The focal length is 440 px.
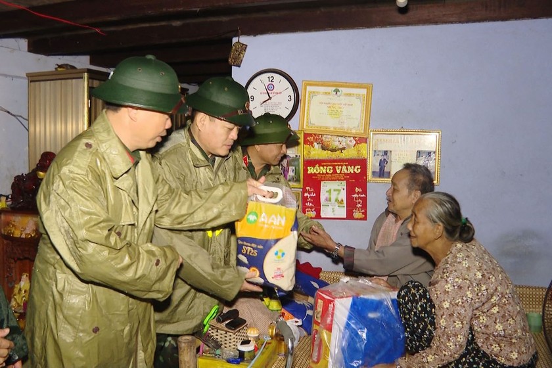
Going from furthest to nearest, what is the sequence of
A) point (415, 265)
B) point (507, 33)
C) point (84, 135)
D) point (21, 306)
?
point (21, 306)
point (507, 33)
point (415, 265)
point (84, 135)

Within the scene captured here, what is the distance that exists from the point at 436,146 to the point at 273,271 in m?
2.11

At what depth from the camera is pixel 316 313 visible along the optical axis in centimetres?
234

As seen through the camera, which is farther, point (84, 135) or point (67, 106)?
point (67, 106)

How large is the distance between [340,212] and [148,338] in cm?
214

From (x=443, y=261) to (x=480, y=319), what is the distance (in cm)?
33

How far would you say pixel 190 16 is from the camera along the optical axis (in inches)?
164

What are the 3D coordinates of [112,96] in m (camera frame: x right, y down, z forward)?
(-0.69, -0.37, 1.85)

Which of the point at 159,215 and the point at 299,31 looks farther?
the point at 299,31

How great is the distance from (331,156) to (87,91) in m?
2.85

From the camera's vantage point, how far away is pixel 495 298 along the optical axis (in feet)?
7.26

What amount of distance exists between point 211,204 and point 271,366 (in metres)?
1.00

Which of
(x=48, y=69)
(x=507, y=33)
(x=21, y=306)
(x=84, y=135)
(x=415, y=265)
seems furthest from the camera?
(x=48, y=69)

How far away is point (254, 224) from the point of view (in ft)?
7.47

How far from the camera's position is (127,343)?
6.64ft

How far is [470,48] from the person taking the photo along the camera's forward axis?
3.56m

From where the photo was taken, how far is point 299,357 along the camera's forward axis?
2889mm

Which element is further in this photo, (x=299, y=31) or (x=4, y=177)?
(x=4, y=177)

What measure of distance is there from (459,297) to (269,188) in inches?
43.4

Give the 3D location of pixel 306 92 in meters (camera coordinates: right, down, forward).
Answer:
(0.27, -0.80, 3.87)

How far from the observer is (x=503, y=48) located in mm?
3516

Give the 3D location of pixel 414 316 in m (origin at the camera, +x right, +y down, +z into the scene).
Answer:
(0.73, 0.69, 2.30)

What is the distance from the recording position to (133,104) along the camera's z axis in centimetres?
183
